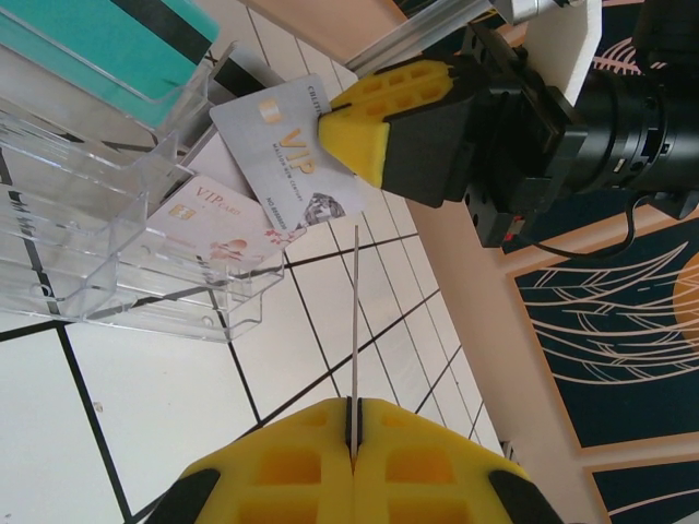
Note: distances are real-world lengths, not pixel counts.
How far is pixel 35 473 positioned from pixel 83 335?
2.44 inches

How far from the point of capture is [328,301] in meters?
0.41

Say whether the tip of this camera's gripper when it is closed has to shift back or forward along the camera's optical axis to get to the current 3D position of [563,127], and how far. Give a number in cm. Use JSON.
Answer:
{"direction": "forward", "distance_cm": 7.1}

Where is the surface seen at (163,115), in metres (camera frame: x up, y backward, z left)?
(0.070, -0.200, 0.086)

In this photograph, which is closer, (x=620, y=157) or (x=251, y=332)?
(x=620, y=157)

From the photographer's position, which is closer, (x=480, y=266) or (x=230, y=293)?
(x=230, y=293)

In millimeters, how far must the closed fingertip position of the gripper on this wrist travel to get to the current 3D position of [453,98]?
141

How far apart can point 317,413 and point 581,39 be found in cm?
16.8

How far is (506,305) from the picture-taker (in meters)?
0.75

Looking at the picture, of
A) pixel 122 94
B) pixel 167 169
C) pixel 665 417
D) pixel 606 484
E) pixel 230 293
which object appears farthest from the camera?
pixel 606 484

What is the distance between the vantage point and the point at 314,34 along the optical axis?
25.50 inches

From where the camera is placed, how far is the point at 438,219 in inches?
30.61

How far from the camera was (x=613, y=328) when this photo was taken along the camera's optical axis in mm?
685

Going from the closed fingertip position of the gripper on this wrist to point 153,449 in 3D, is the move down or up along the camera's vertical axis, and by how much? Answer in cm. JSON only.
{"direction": "down", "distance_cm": 6.2}

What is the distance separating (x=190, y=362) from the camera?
0.852ft

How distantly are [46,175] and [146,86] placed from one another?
8.2 centimetres

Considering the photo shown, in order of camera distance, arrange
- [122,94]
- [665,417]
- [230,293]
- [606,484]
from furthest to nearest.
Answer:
[606,484] → [665,417] → [230,293] → [122,94]

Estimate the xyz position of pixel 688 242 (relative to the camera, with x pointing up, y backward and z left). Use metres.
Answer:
(0.032, -0.629, -0.502)

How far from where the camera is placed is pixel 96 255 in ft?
0.76

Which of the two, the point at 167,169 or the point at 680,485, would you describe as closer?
the point at 167,169

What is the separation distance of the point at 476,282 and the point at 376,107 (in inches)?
24.21

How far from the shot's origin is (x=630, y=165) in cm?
20.4

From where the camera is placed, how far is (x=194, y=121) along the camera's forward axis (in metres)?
0.21

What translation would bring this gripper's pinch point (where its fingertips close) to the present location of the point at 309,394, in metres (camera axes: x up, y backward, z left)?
(-0.070, -0.251, 0.032)

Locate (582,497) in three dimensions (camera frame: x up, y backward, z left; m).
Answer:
(-0.399, -0.732, -0.403)

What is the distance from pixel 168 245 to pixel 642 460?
79.4 cm

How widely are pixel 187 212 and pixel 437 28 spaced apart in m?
0.67
